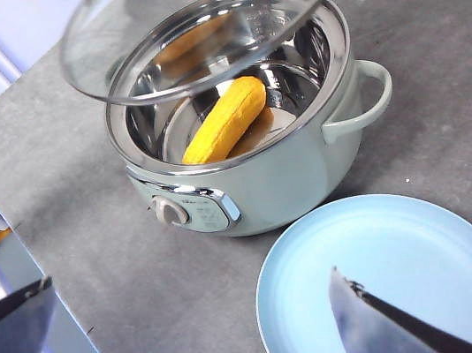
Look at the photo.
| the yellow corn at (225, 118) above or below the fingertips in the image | Above |
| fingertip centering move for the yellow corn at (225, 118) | Right: 3.1 centimeters, up: 1.3 centimeters |
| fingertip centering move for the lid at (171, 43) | Left: 2.6 centimeters, up: 8.5 centimeters |
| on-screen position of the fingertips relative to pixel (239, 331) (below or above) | Above |
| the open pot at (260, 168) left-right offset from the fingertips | Right: 5.2 centimeters |
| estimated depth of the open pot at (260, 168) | 31.9 centimeters |
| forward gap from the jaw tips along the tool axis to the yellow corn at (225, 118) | 29.9 centimeters |
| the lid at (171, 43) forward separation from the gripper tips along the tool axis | 36.2 centimeters |
